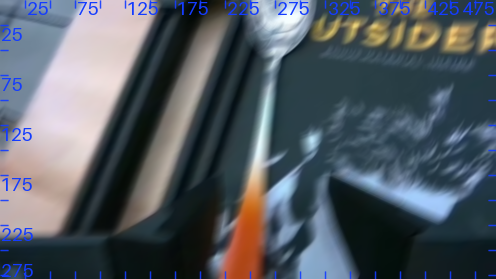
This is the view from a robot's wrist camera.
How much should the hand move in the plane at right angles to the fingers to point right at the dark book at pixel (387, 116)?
Right by 4.9 cm / up by 2.9 cm
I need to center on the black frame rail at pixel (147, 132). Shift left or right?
Left
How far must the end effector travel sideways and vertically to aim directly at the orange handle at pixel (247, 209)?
Left by 1.1 cm / down by 1.1 cm
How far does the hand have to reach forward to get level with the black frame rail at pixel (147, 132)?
3.2 cm
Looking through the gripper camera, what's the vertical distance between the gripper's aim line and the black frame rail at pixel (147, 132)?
Up by 1.4 cm
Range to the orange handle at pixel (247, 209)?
11.2 cm
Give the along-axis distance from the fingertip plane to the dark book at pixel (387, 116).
0.8 cm
